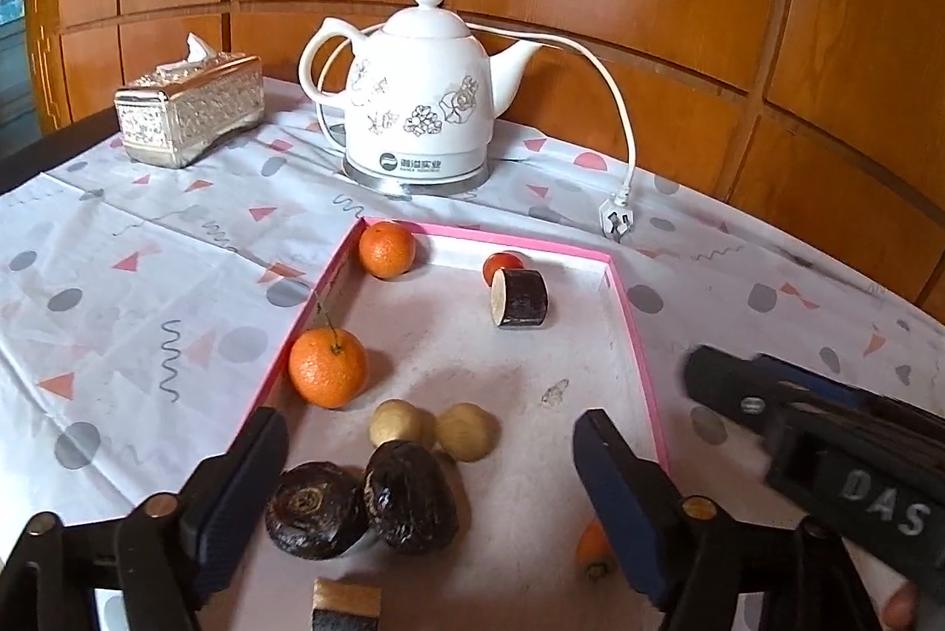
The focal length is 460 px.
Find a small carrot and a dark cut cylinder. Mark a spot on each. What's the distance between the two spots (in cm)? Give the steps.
Small carrot: pixel (594, 551), depth ≈ 15.4 cm
Dark cut cylinder: pixel (520, 297), depth ≈ 26.3 cm
Gap across the image ≈ 10.2 cm
Depth gap = 26.3 − 15.4 = 10.9 cm
Distance = √(gap across the image² + depth gap²) = √(10.2² + 10.9²) = 14.9 cm
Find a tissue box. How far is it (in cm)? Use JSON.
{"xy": [189, 108], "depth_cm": 42.5}
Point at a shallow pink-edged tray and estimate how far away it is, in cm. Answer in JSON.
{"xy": [569, 353], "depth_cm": 26.9}
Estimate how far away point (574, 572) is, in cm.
16.2
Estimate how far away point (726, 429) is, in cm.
22.8
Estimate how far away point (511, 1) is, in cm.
43.8
